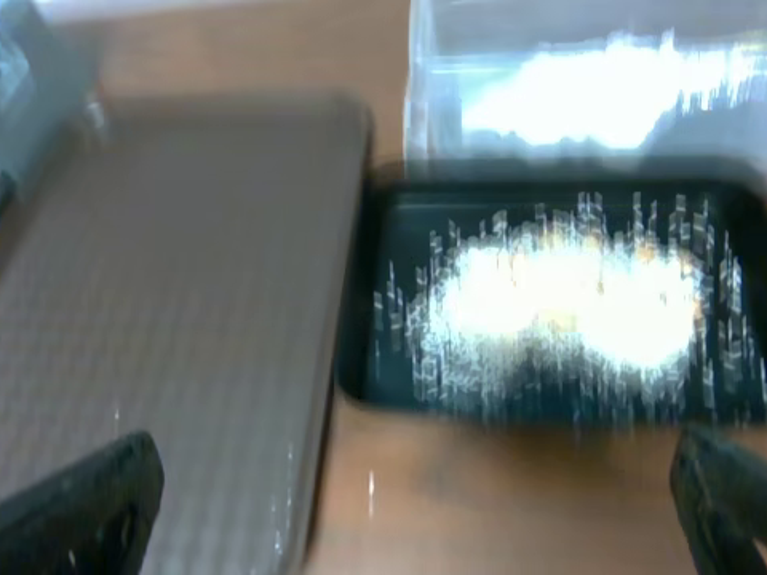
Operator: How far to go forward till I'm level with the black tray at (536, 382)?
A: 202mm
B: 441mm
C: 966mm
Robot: A
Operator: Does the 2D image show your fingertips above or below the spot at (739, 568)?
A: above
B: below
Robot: A
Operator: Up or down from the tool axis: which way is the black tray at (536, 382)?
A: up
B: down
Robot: B
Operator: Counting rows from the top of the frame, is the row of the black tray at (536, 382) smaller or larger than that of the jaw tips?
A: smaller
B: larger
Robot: A
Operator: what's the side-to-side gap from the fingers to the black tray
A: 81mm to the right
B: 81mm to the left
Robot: A
